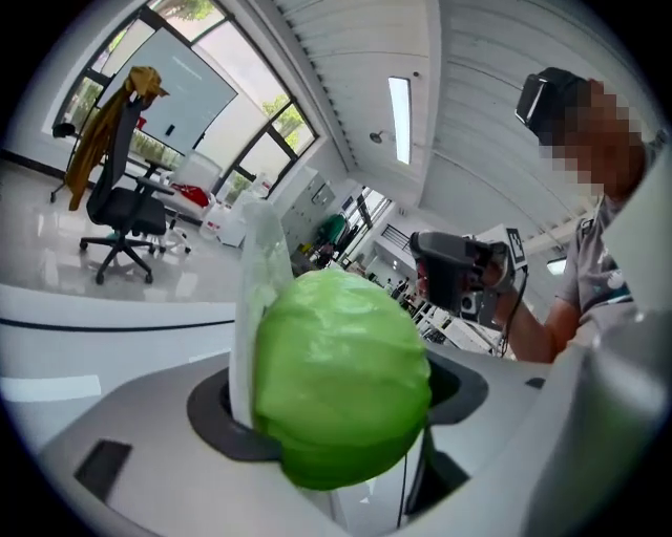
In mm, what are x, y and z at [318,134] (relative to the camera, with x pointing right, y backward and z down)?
(-392, -2509, -2592)

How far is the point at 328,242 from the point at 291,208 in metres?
1.595

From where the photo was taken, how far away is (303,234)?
10.902ft

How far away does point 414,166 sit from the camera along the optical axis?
2172 millimetres

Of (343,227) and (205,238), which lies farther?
(343,227)

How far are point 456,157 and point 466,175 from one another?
29.5 centimetres

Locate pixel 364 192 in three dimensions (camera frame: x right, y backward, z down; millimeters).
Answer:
(880, -5028, -2583)

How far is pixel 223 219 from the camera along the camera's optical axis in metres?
1.808

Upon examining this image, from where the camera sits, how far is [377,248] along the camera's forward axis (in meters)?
7.111

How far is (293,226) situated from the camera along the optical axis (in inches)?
114.41

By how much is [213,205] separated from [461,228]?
3882 millimetres

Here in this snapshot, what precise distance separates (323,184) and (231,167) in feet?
5.202

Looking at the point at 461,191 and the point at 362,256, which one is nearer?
the point at 461,191

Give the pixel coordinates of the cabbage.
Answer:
[338, 378]

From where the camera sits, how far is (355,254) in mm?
7179

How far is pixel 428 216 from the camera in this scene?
283.7 cm

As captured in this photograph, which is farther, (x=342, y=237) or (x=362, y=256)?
(x=362, y=256)

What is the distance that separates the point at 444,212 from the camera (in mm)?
2659
